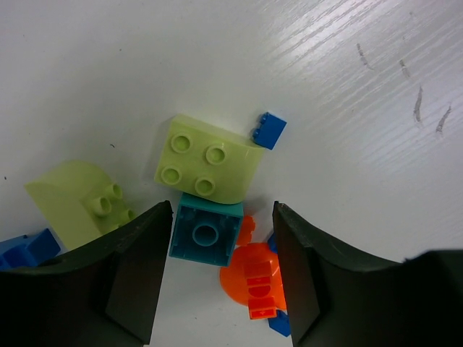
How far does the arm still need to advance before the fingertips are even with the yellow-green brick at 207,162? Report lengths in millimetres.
6 millimetres.
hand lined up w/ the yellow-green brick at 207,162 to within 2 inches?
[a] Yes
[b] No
a
